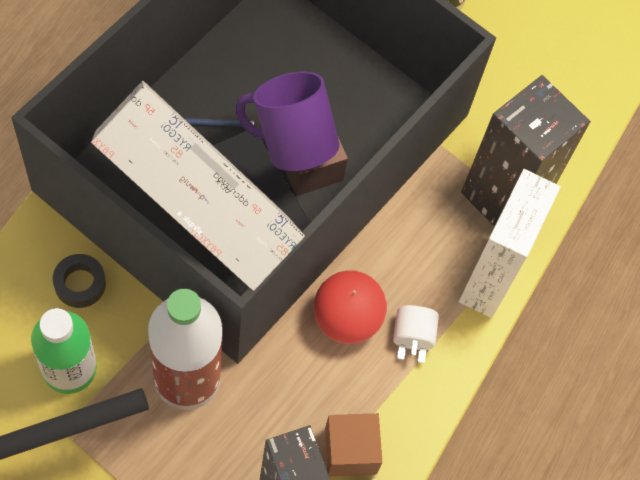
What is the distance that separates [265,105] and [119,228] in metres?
0.193

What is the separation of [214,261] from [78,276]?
146mm

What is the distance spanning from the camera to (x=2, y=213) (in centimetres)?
218.4

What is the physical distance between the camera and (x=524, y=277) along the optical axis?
4.896ft

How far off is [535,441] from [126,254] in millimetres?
925

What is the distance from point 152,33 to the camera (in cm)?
145.1

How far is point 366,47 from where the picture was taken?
5.202 ft

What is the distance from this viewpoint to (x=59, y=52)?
7.569ft

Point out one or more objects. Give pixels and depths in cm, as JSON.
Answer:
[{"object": "bottle", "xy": [64, 351], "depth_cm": 130.5}, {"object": "mug", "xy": [293, 125], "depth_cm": 137.8}]

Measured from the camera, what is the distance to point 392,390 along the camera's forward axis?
142.7 cm

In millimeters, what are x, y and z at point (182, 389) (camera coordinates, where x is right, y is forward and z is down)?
(-135, 1335, 147)

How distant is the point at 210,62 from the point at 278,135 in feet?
0.705

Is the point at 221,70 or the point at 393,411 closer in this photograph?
the point at 393,411

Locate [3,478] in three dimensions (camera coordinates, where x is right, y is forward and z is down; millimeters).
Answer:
(-318, 1363, 239)

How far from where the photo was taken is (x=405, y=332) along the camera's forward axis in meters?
1.416

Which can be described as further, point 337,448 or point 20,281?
point 20,281

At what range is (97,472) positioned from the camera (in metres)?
1.372

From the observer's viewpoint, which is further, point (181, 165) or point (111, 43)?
point (111, 43)
